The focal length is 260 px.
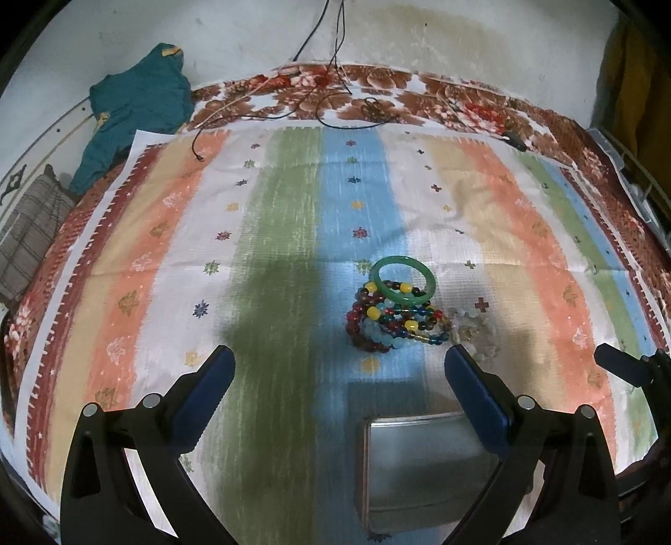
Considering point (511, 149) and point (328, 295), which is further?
point (511, 149)

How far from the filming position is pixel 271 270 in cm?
29.9

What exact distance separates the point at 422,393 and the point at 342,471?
10.9cm

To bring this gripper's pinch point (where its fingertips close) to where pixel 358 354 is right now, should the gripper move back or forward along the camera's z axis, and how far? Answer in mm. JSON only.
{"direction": "forward", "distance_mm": 118}

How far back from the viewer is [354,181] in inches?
15.63

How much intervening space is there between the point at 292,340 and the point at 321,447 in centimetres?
11.0

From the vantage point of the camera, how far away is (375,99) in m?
0.59

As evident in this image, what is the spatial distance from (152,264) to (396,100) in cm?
71.0

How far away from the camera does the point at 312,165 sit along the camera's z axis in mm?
420

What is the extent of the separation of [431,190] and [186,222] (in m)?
0.40

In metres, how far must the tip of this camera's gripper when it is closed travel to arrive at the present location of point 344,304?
0.15

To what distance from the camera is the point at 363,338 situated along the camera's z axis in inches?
10.19

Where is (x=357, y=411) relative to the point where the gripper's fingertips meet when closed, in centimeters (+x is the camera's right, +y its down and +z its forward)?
(1.7, 9.0, 8.7)

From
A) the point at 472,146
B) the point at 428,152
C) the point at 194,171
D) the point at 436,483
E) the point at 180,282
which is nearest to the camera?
the point at 436,483

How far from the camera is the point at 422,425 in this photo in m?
0.20

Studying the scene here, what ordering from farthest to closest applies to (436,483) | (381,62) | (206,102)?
(381,62), (206,102), (436,483)

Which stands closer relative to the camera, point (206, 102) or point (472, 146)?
point (472, 146)

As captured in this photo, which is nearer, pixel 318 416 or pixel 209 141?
pixel 318 416

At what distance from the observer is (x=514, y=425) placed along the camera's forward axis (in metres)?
0.06

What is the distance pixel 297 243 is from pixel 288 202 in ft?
0.27

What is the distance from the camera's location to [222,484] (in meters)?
0.16

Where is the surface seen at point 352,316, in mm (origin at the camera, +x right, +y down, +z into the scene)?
(12, 42, 270)

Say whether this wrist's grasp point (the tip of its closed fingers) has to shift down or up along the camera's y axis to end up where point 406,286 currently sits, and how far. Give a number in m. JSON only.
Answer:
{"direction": "up", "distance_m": 0.023}

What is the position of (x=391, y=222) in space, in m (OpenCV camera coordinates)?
(0.071, -0.076, 0.348)

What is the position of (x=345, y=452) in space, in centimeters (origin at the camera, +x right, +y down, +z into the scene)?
(0.5, 15.7, 19.2)

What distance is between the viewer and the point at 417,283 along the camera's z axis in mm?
292

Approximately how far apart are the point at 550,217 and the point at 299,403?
551mm
